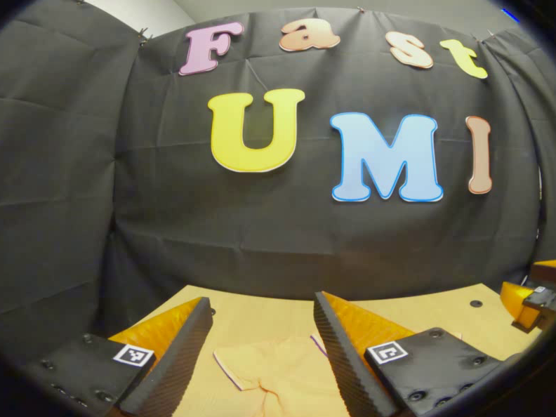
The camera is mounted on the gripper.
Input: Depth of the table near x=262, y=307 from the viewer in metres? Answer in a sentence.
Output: The depth is 0.649 meters.
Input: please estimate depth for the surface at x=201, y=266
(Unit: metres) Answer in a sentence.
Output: The depth is 0.763 meters.
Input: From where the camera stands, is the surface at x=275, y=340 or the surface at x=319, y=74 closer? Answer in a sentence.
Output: That's the surface at x=275, y=340.
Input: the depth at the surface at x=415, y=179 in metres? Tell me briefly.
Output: Approximately 0.603 meters.
